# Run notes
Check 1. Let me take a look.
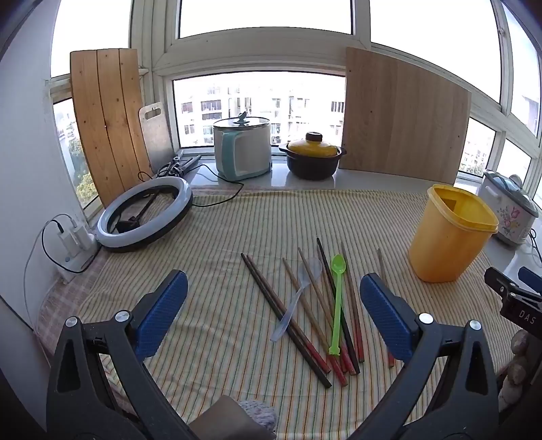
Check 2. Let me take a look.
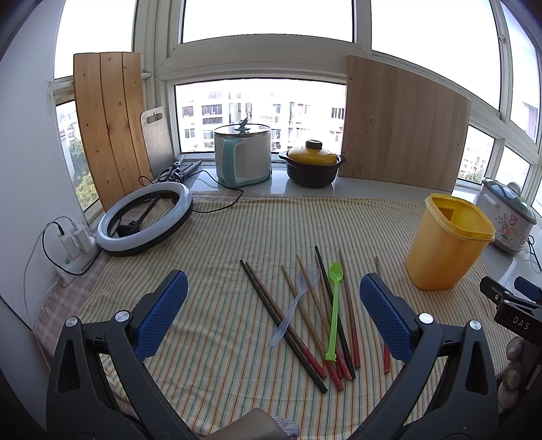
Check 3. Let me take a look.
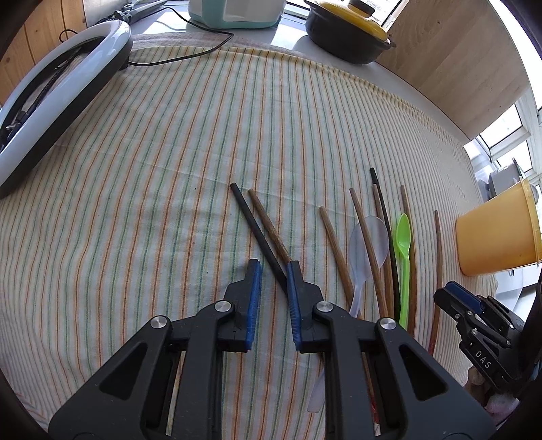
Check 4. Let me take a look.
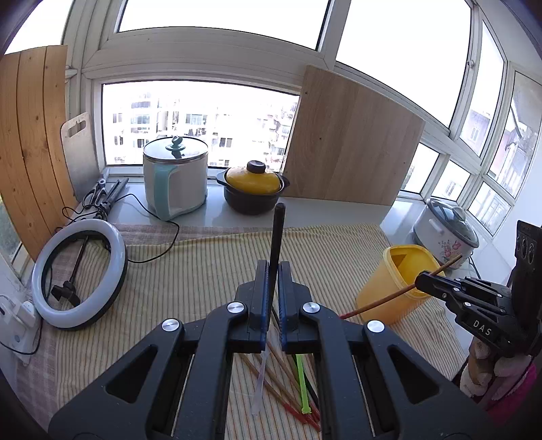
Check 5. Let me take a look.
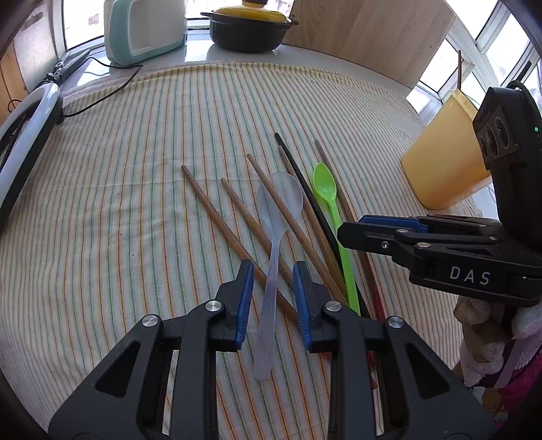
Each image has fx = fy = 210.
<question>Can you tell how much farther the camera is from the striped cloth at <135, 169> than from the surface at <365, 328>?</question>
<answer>Around 3.3 inches.</answer>
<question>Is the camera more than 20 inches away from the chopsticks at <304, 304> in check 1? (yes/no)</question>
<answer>No.</answer>
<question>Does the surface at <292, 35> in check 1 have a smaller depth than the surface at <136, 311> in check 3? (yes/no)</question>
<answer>No.</answer>
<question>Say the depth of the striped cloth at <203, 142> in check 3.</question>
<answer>Around 5.6 inches.</answer>
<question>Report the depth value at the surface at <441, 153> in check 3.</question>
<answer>Around 10.8 inches.</answer>
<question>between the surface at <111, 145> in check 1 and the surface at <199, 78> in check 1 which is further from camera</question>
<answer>The surface at <199, 78> in check 1.</answer>
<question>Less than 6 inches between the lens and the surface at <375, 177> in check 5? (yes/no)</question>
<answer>No.</answer>
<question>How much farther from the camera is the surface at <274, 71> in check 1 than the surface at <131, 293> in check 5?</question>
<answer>18.6 inches.</answer>
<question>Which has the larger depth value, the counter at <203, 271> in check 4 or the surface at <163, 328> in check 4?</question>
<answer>The counter at <203, 271> in check 4.</answer>
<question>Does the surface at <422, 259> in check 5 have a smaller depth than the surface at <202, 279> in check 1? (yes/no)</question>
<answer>Yes.</answer>
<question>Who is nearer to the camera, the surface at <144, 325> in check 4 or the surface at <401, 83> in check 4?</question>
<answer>The surface at <144, 325> in check 4.</answer>
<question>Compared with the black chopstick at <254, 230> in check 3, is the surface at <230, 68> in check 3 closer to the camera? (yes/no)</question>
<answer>No.</answer>
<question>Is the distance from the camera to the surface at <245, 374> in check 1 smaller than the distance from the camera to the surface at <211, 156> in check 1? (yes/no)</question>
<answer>Yes.</answer>
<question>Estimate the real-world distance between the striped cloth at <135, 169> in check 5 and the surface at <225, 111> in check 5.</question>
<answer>Around 4.5 inches.</answer>
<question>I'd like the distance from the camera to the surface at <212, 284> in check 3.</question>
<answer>Around 4.5 inches.</answer>
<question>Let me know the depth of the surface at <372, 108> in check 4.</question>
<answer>Around 21.7 inches.</answer>
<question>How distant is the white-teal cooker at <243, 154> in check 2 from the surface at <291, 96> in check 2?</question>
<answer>Around 12.2 inches.</answer>
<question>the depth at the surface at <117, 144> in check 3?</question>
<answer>Around 4.8 inches.</answer>
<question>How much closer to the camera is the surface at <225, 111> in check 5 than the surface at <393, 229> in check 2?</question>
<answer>8.7 inches.</answer>
